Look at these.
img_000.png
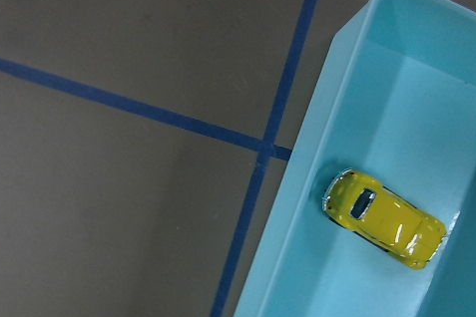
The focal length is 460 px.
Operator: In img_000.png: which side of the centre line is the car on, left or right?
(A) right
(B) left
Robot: A
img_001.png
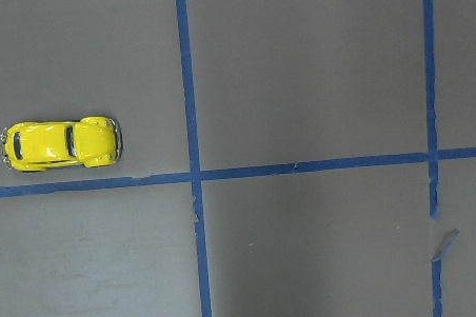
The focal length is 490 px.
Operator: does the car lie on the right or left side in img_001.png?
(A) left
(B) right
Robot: A
